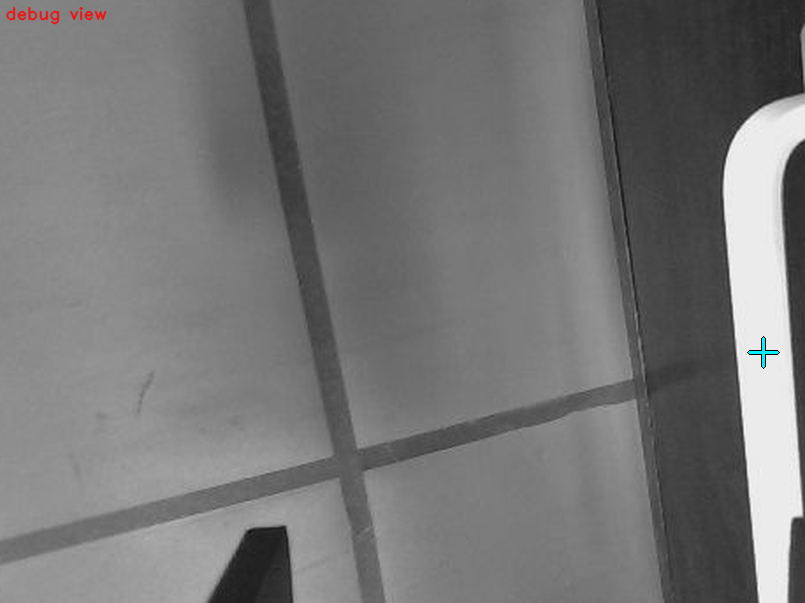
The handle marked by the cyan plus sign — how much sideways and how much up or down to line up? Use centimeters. right 5.6, up 2.9
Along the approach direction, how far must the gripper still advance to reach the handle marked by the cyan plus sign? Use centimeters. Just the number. 3.5
